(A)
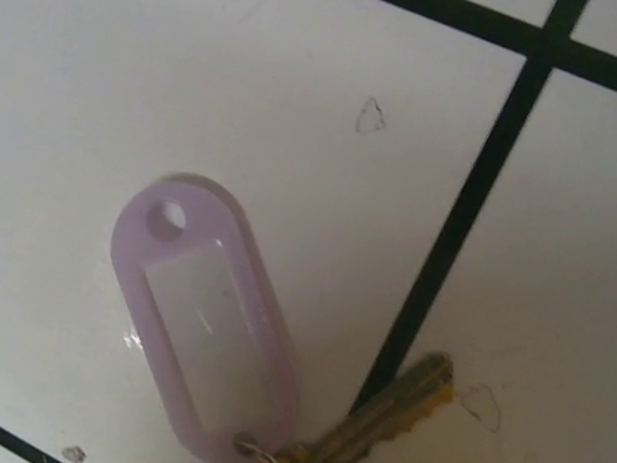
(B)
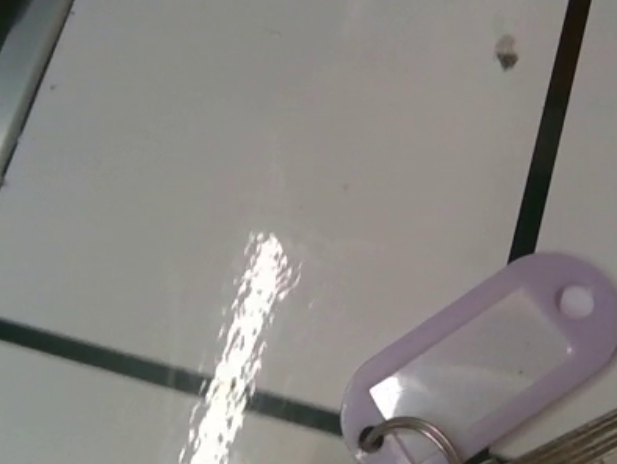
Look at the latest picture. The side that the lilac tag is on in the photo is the right.
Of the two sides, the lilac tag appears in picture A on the left.
